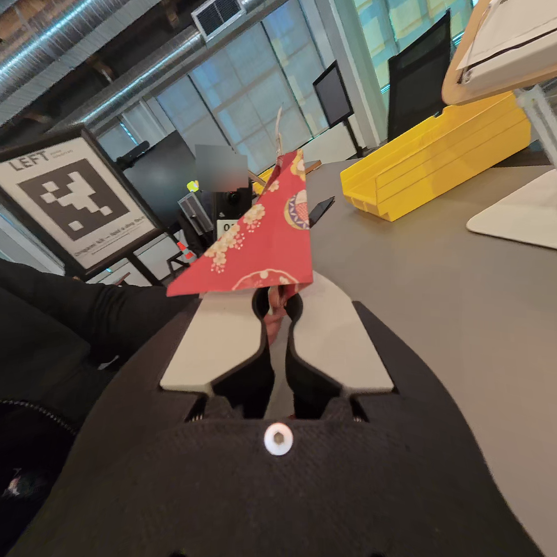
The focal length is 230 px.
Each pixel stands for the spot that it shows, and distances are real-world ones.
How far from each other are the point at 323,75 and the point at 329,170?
70.2 cm

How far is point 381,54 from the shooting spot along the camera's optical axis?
443.2cm

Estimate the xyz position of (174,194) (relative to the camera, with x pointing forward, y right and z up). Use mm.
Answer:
(3464, -1541, 1247)

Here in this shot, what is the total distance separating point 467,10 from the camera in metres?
4.411

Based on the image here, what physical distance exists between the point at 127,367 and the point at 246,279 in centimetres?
4.6

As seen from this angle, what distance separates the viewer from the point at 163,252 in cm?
447.0

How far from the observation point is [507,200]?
33.3 cm

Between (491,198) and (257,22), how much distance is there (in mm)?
5678

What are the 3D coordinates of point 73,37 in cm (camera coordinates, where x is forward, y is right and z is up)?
(225.2, -197.9, 232.7)

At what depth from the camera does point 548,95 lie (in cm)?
225.9

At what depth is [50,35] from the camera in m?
2.156

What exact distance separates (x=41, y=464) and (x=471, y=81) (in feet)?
1.883

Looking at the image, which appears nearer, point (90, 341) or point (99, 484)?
point (99, 484)

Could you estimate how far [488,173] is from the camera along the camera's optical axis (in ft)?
1.397

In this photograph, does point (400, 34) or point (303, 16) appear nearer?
point (303, 16)

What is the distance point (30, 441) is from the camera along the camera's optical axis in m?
0.217

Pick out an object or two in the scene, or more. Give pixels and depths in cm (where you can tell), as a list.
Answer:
- framed sign (71, 198): 56.6 cm
- stand (519, 216): 29.8 cm
- dark phone (321, 207)

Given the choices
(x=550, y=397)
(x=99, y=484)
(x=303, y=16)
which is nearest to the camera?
(x=99, y=484)
